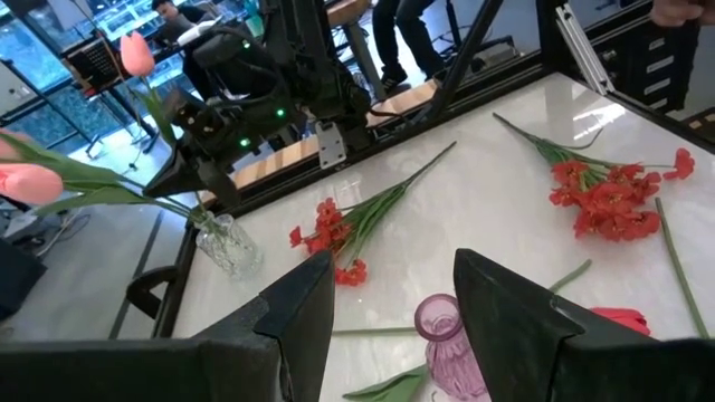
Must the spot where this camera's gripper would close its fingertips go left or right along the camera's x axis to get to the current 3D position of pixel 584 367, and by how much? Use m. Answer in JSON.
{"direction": "right", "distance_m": 0.023}

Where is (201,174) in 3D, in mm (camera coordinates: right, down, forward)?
(-173, -32, 391)

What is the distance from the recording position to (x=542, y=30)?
58.8 cm

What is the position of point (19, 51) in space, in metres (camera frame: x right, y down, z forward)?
(-3.508, -1.568, 3.687)

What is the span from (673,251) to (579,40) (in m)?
0.367

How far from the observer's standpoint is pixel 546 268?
0.377 metres

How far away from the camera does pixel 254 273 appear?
56.1cm

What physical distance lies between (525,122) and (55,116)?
5.299 m

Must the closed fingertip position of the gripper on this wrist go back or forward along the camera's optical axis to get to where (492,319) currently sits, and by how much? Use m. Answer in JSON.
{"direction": "back", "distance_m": 0.029}

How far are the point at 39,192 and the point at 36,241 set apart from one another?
416.8 centimetres

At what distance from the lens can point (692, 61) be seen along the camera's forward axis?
635mm

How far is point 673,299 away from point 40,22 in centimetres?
497.4

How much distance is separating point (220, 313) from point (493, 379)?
51.5 centimetres

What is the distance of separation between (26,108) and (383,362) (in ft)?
17.451

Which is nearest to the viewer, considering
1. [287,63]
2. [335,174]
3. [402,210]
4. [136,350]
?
[136,350]

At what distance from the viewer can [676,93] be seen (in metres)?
0.667

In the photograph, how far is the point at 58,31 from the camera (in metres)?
3.537

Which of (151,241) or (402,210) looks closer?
(402,210)

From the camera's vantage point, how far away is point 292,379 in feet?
0.213

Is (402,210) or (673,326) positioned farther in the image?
(402,210)

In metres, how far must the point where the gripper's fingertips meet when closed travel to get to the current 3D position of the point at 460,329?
0.169

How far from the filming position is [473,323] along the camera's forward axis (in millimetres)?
91

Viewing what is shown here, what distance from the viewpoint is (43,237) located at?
3463 mm

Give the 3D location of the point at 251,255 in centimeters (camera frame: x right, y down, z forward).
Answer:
(-17.1, 7.9, 56.7)

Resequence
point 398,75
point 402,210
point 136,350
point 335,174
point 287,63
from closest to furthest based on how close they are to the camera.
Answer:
point 136,350 → point 287,63 → point 402,210 → point 335,174 → point 398,75

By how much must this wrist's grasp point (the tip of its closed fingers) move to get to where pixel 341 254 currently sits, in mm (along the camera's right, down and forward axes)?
(-38, 50, 392)

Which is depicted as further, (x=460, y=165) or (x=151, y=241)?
(x=151, y=241)
